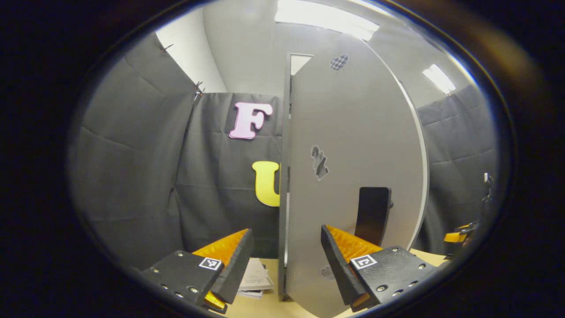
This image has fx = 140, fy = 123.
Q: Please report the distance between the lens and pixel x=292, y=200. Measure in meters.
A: Approx. 0.321 meters
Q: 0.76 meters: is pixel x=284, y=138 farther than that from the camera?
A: No
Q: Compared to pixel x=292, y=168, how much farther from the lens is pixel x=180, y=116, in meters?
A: Approx. 0.501 meters
